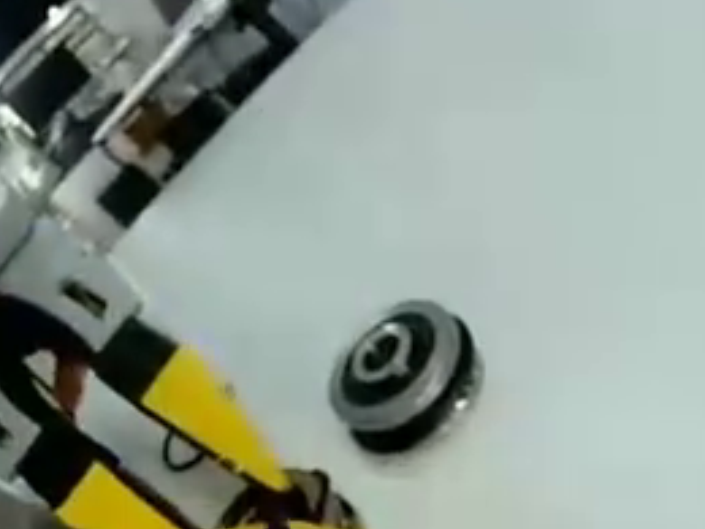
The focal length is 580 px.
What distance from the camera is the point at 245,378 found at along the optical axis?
0.24 meters

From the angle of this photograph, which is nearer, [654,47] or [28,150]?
[654,47]

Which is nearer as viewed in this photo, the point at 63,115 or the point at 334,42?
the point at 334,42

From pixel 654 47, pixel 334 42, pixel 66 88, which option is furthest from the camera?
pixel 66 88

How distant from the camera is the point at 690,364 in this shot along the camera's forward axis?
11.6cm

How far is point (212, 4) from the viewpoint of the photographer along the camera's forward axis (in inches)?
26.44

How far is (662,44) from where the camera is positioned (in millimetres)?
200

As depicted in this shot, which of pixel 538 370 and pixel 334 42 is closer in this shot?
pixel 538 370

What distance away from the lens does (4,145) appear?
15.135ft

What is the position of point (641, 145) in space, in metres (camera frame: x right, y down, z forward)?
(0.099, -0.039, 0.175)

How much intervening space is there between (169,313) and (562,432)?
10.88 inches

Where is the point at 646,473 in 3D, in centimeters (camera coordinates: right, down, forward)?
(6.4, 4.5, 10.6)

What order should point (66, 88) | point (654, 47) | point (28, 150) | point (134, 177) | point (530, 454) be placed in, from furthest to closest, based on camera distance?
point (28, 150) > point (134, 177) > point (66, 88) > point (654, 47) > point (530, 454)

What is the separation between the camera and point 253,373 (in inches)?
9.29

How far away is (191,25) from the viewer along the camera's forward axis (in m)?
0.68

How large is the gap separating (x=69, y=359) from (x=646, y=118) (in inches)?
9.17

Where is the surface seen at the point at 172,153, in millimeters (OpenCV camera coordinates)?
(-1261, -784, 3841)

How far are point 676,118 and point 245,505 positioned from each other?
18.4 cm

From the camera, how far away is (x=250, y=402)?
221 millimetres

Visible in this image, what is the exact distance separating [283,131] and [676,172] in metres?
0.35

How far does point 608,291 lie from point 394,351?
0.06 metres

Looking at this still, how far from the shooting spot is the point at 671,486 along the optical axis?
0.10m
